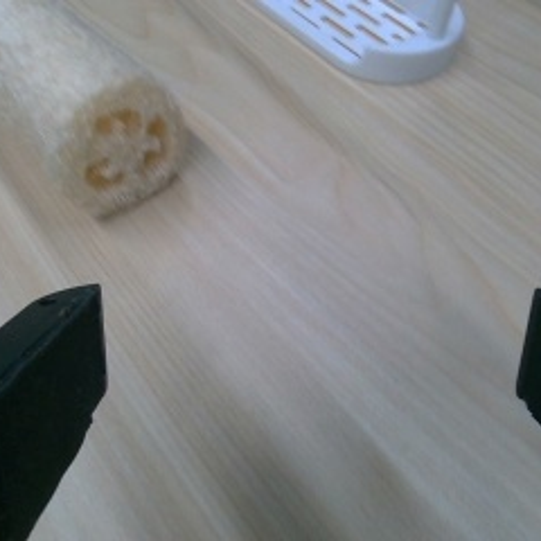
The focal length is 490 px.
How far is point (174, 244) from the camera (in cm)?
17.3
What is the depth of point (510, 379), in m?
0.150
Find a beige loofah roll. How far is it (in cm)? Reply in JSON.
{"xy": [59, 84], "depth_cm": 14.6}
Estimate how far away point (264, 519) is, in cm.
12.8
